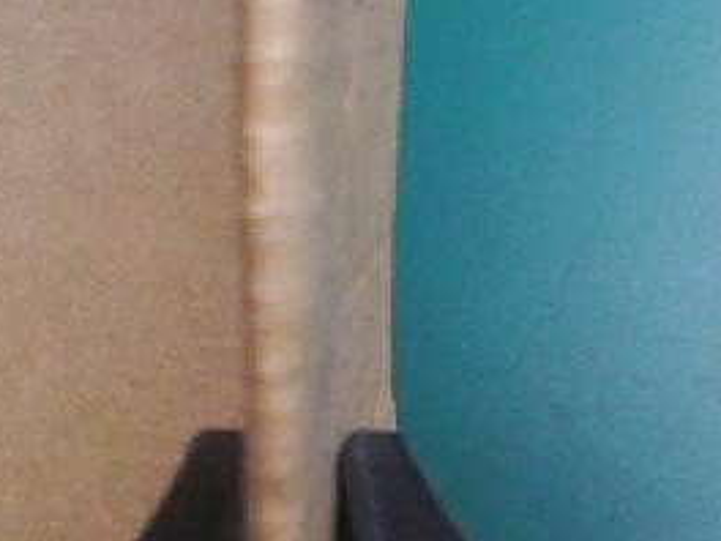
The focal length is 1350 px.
Input: Quick one: depth of point x=438, y=463 in cm?
Output: 43.2
Input: Give me the depth of point x=506, y=334. Measure in cm.
Output: 44.0
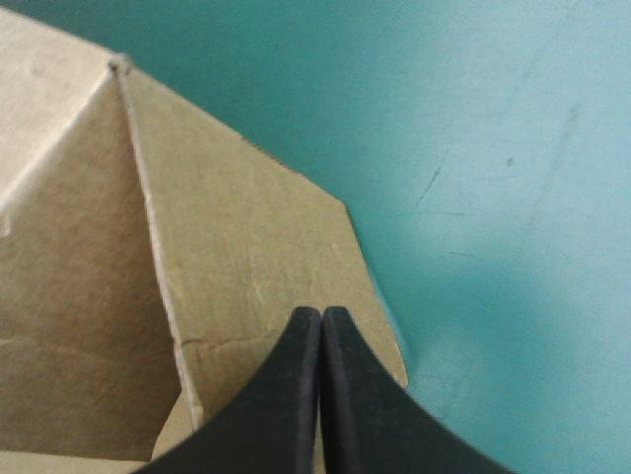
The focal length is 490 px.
Input: Quick one: depth of point x=260, y=399 in cm?
Output: 7.8
Input: Give me the depth of point x=597, y=210. Measure in cm.
Output: 24.1
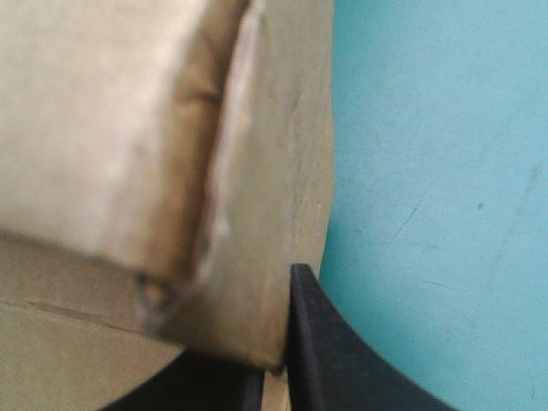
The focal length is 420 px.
Input: Quick one: depth of point x=459, y=341 in cm?
Output: 23.5
Input: Give me the depth of point x=358, y=172. Measure in cm.
Output: 27.7
